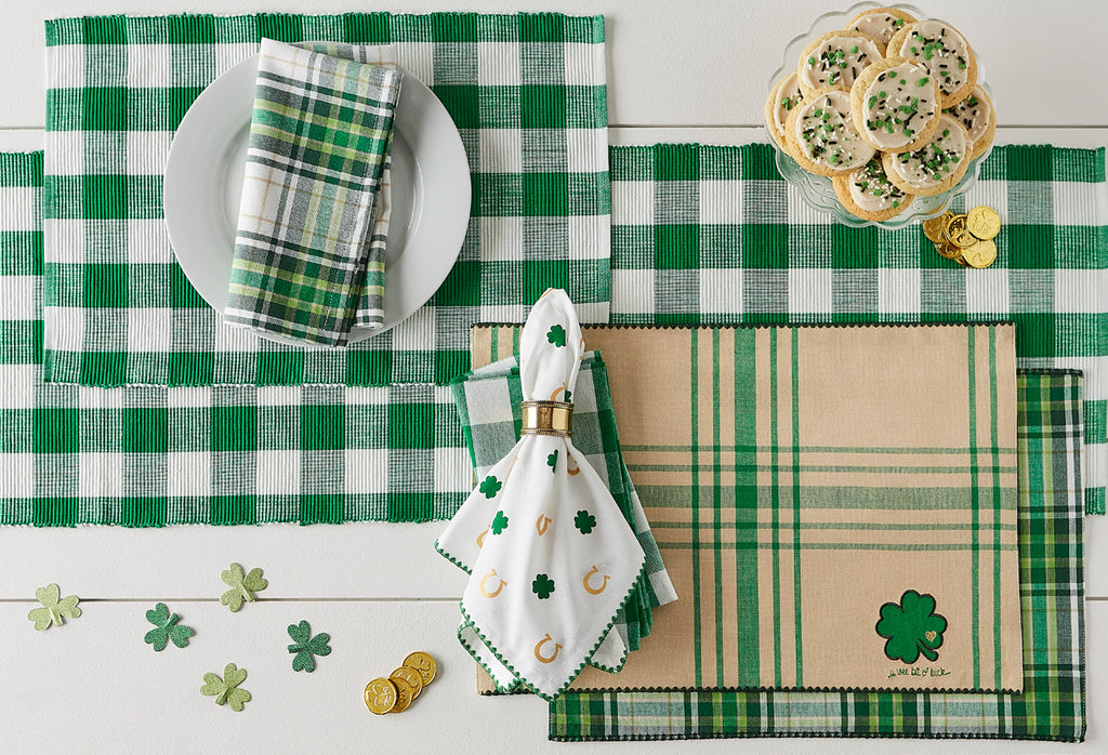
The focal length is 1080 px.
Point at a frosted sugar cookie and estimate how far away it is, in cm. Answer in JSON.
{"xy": [895, 105], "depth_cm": 81.5}
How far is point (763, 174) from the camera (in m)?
0.96
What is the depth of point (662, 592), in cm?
93.2
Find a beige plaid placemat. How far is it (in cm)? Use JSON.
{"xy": [823, 502], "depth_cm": 95.2}
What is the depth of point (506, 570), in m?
0.88
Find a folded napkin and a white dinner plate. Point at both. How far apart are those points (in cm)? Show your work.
Folded napkin: at (545, 538), depth: about 88.5 cm
White dinner plate: at (411, 197), depth: about 93.6 cm
Gap in the image plane: about 31.2 cm
Depth gap = 93.6 - 88.5 = 5.1 cm
Total distance = sqrt(gap in the image plane^2 + depth gap^2) = sqrt(31.2^2 + 5.1^2) = 31.6 cm
